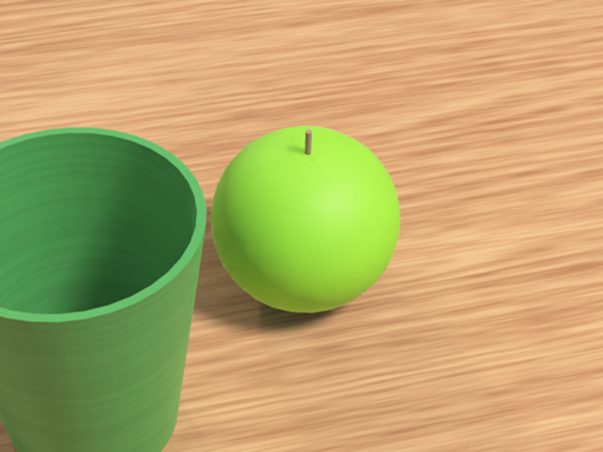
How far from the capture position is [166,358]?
40.4 cm

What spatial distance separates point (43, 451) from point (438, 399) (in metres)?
0.146

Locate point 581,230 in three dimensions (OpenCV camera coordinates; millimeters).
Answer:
(120, 2, 537)

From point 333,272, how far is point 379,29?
0.218 metres

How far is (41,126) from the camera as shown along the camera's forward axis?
22.74 inches

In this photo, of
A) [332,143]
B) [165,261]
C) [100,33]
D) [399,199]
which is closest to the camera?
[165,261]

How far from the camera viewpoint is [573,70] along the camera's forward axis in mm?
619

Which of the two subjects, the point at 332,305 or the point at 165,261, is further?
the point at 332,305

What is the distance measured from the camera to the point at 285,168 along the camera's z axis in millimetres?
460

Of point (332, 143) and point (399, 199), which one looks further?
point (399, 199)

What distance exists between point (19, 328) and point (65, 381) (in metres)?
0.029

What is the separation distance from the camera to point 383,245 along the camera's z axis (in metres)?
0.468

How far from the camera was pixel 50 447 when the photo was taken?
420 millimetres

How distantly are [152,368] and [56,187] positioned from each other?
0.076 m

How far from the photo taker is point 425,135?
0.580m

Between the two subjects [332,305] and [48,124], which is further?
[48,124]

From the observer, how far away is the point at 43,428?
410 mm

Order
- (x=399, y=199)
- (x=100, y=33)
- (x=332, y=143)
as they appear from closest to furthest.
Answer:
(x=332, y=143) < (x=399, y=199) < (x=100, y=33)

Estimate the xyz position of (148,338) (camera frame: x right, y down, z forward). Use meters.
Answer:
(-0.047, 0.035, 0.385)

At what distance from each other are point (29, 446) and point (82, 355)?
0.224 ft

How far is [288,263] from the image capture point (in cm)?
45.6

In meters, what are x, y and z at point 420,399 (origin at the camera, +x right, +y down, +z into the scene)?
(0.044, 0.065, 0.468)

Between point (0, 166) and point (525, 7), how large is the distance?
338 mm
